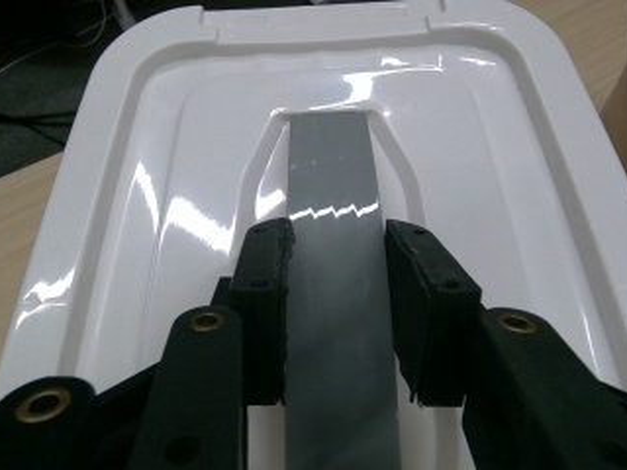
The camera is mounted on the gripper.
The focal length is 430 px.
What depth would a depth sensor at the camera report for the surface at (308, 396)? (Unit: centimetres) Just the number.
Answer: 8.4
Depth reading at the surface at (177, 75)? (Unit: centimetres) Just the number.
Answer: 15.6
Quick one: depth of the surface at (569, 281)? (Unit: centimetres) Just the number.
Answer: 10.8
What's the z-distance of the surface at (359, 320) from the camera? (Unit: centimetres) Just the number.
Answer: 9.0
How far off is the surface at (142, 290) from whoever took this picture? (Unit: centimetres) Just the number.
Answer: 10.7
